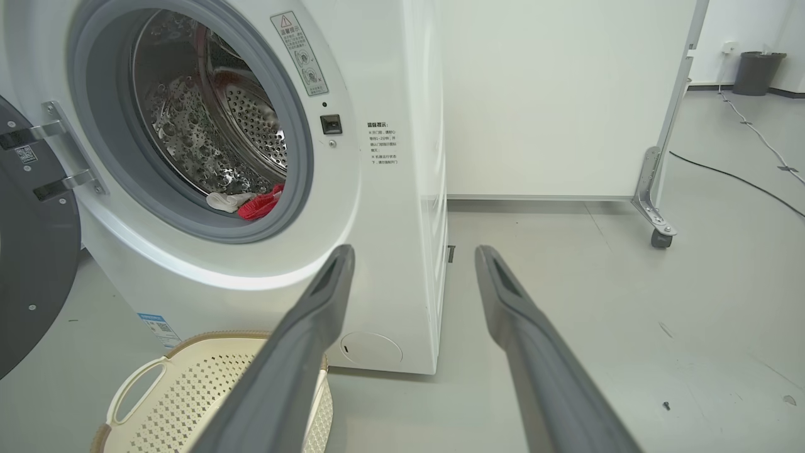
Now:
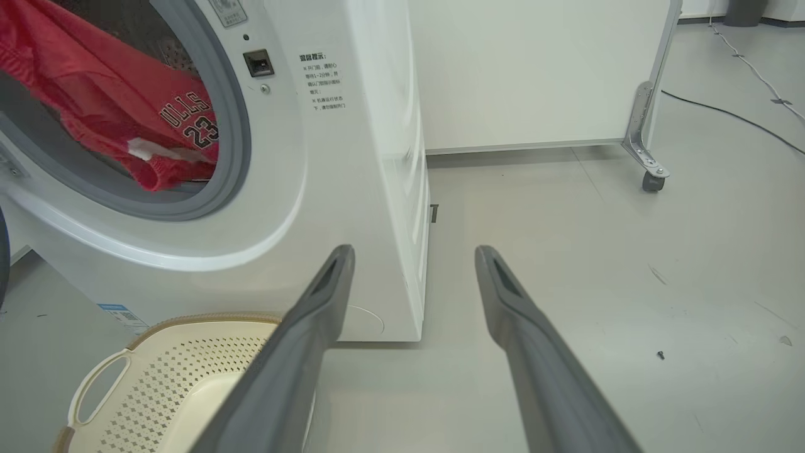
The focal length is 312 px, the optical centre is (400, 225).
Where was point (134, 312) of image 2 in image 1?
[170, 324]
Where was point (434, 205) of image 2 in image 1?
[451, 246]
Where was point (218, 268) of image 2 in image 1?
[260, 288]
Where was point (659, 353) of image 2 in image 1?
[665, 404]
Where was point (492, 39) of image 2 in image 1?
[512, 102]
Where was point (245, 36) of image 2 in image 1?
[324, 104]
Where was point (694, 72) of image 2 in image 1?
[703, 137]
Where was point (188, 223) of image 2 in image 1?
[241, 246]
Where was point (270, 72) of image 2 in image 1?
[339, 131]
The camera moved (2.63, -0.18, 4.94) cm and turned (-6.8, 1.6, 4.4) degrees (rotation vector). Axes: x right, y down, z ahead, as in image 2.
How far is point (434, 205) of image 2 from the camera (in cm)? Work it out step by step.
Same point in image 1: (451, 246)
Lens distortion: small
With the camera's turn undone = (451, 246) rotated by (6.8, -1.6, -4.4) degrees = (442, 205)
Parallax in x = 442 - 434 = 8 px, too small to triangulate
Depth by eye ≈ 78.8 cm
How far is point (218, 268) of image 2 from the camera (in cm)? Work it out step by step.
Same point in image 1: (260, 288)
Lens distortion: small
With the camera's turn undone = (260, 288) rotated by (6.8, -1.6, -4.4) degrees = (256, 262)
Parallax in x = 256 - 218 = 38 px
Pixels from centre = 256 - 400 = -144 px
Depth = (focal length × move right - pixels from centre × move ahead) / parallax = (312 × 2.63 - (-144) × 4.94) / 38 = (820.56 - (-711.36)) / 38 = 1531.92 / 38 = 40.3 cm
